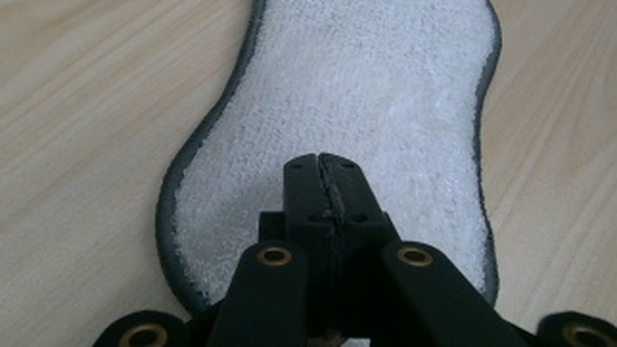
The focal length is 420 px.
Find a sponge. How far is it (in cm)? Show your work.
Position in the image: (361, 75)
Edge pixels: (202, 122), (480, 124)
Apparent size = sqrt((480 - 202)^2 + (124 - 122)^2) = 278 px
Real size ≈ 10.1 cm
Depth = focal length * real size / apparent size = 420 * 10.1 / 278 = 15.3 cm
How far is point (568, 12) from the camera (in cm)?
19.8
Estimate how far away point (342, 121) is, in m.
0.141
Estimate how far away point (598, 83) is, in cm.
18.1
